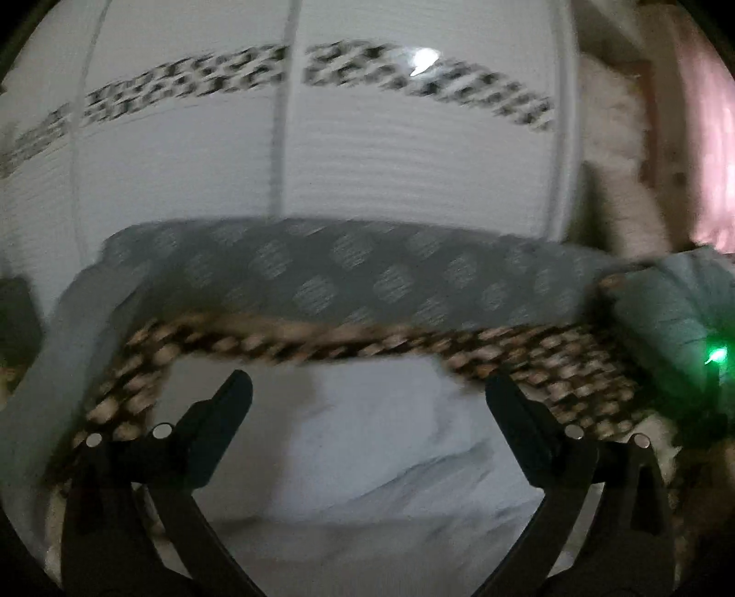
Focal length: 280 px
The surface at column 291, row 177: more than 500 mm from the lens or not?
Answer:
yes
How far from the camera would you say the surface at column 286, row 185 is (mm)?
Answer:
786 mm
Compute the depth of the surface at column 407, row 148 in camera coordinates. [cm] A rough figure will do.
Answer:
79 cm
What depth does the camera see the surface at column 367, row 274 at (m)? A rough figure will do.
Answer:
0.66 m
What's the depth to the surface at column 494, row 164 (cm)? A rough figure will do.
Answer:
84 cm
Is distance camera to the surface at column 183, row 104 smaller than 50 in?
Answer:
yes
